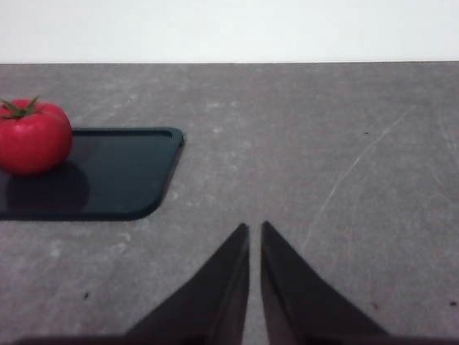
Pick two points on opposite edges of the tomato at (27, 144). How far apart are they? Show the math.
Real size ≈ 7.7 cm
Edge pixels: (27, 99), (27, 174)
Size in pixels = 174 - 99 = 75 px
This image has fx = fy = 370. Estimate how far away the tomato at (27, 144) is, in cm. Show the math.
Distance from the camera = focal length · real size / size in pixels = 370 · 7.7 / 75 = 38.0 cm
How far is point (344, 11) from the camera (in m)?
0.67
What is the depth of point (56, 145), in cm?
36.5
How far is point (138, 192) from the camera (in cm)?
35.4
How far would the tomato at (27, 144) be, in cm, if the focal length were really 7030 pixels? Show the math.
Distance from the camera = focal length · real size / size in pixels = 7030 · 7.7 / 75 = 721.7 cm
